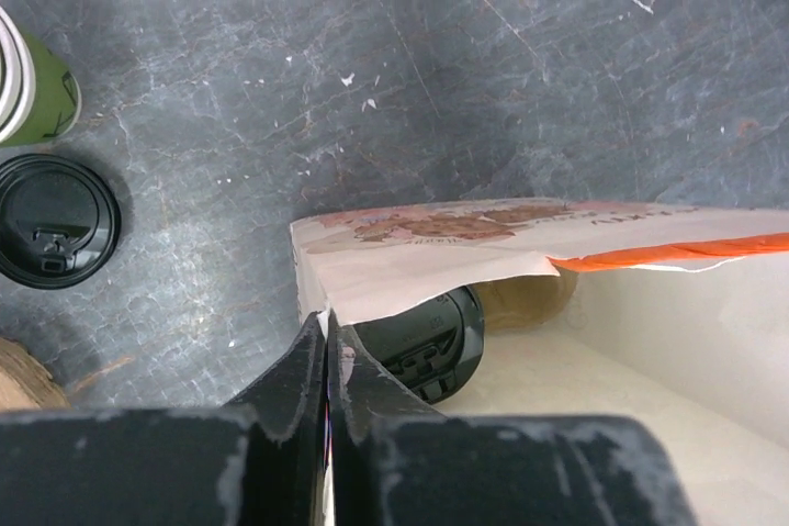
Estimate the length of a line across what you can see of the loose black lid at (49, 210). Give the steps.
True size: about 9.3 cm
Edges: (29, 287), (63, 159)
Size in the image = sqrt((63 - 29)^2 + (287 - 159)^2) = 132 px
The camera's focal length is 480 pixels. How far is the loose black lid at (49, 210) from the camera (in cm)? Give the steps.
Distance from the camera = focal length * true size / size in the image = 480 * 9.3 / 132 = 33.8 cm
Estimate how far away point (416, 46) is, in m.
0.362
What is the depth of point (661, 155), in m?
0.406
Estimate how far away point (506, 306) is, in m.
0.370
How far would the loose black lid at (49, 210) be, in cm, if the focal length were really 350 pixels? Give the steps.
Distance from the camera = focal length * true size / size in the image = 350 * 9.3 / 132 = 24.7 cm
